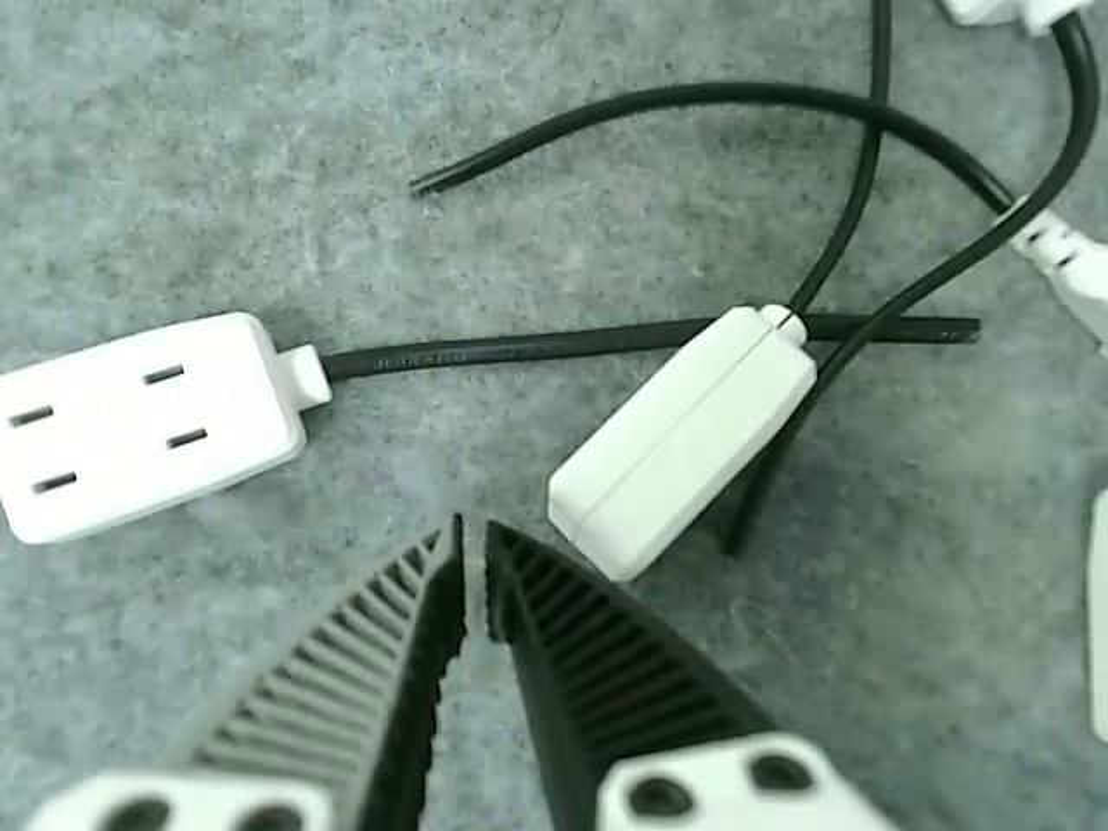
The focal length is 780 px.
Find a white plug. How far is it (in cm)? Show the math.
Pixel: (135, 425)
Edges: (131, 337), (182, 501)
Size in pixels = √((182 - 131)² + (501 - 337)²) = 172 px
Real size ≈ 3.0 cm
Distance = focal length × real size / size in pixels = 780 × 3.0 / 172 = 13.6 cm
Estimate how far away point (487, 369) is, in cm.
15.9
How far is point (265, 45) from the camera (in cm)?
16.6
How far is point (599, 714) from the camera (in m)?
0.086
